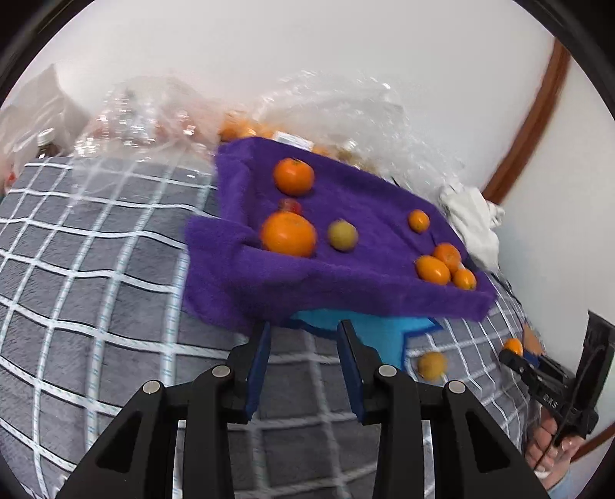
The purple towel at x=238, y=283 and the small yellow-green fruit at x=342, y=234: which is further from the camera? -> the small yellow-green fruit
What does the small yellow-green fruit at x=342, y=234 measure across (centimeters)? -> approximately 2.7 cm
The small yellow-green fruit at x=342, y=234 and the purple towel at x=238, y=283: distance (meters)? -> approximately 0.113 m
